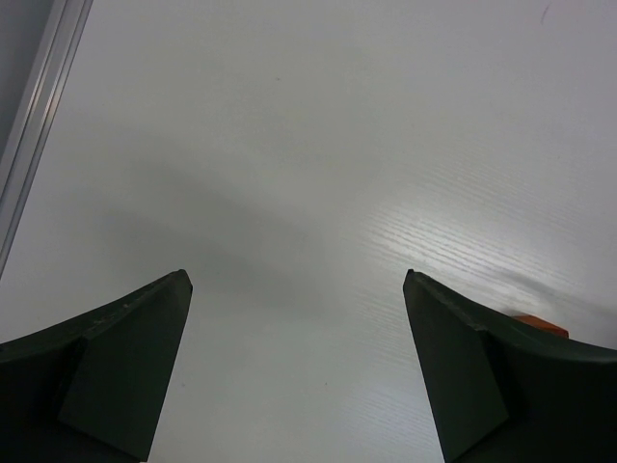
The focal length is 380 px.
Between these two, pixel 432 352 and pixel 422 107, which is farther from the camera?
pixel 422 107

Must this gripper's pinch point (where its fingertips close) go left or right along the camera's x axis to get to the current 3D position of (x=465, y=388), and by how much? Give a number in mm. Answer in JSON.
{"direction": "right", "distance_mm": 44}

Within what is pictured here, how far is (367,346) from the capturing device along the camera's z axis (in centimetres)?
30.2

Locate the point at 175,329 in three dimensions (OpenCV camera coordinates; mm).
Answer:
(-48, 34, 133)

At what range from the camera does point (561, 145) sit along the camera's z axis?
29.4cm

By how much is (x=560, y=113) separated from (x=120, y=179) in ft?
1.156

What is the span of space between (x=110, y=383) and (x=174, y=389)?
0.245 metres

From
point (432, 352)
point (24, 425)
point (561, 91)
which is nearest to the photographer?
point (24, 425)

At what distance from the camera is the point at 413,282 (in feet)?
0.449

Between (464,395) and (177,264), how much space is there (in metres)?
0.257

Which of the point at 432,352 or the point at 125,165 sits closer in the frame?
the point at 432,352

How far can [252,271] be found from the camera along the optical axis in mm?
302

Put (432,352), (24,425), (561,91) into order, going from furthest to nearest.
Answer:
(561,91)
(432,352)
(24,425)

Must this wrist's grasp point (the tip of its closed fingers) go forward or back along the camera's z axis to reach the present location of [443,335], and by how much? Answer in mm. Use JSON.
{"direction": "back", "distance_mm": 44}

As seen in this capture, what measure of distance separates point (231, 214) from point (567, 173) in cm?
26.7

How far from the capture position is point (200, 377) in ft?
1.002

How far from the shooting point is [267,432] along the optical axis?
306 mm

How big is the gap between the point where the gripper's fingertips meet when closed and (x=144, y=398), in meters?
0.066

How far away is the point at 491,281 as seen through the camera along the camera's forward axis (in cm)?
29.8

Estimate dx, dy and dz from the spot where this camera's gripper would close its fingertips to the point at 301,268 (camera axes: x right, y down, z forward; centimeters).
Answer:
(-0.2, 1.1, 15.2)

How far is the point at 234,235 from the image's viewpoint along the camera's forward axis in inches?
11.86

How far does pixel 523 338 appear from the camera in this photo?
7.9 cm

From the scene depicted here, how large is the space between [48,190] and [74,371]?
0.945 feet

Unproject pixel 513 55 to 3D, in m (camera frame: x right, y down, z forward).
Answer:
(0.158, -0.138, 0.293)

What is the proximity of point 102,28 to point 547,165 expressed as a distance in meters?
0.369

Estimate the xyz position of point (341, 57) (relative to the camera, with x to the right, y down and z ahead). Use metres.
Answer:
(0.023, -0.137, 0.296)

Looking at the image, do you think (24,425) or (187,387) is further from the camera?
(187,387)
